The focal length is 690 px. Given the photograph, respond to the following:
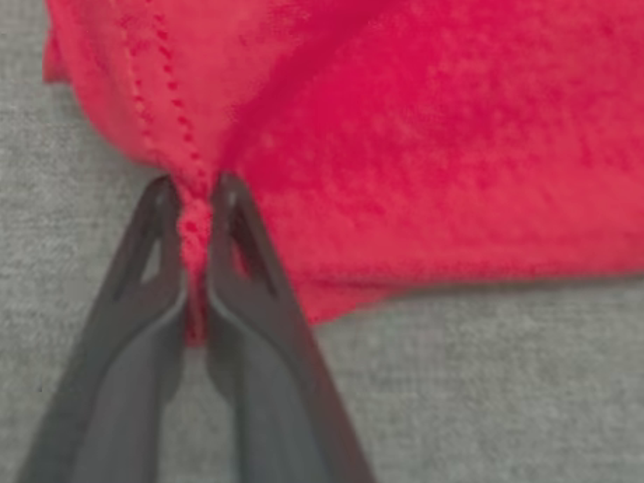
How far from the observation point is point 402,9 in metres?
0.113

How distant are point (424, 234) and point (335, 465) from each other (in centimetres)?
5.4

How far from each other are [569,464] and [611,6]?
0.072 meters

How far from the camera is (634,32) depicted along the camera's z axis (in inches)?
4.67

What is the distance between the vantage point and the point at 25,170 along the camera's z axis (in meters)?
0.106

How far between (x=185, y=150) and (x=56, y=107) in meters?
0.027

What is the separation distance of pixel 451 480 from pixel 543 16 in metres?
0.075

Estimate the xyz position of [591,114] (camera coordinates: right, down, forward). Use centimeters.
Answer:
(4.3, -2.1, 11.9)

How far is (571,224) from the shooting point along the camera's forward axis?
0.385 ft

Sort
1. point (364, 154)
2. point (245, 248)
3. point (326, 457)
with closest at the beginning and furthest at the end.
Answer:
point (326, 457) < point (245, 248) < point (364, 154)

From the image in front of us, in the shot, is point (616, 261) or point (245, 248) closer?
point (245, 248)

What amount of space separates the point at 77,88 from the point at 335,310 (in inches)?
2.12

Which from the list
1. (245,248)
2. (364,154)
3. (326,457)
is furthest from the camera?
(364,154)

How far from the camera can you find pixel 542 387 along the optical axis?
0.117 metres

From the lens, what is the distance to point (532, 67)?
0.381 feet

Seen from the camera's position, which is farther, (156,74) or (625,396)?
(625,396)

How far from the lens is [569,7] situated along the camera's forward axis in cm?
11.6

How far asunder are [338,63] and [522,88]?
0.030m

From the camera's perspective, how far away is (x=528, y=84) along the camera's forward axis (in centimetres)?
11.6

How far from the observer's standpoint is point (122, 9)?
0.318ft

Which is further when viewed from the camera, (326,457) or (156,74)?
(156,74)

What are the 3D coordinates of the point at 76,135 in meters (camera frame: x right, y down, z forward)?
(-0.040, -0.017, 0.108)

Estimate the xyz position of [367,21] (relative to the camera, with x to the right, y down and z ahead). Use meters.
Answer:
(0.007, -0.036, 0.111)
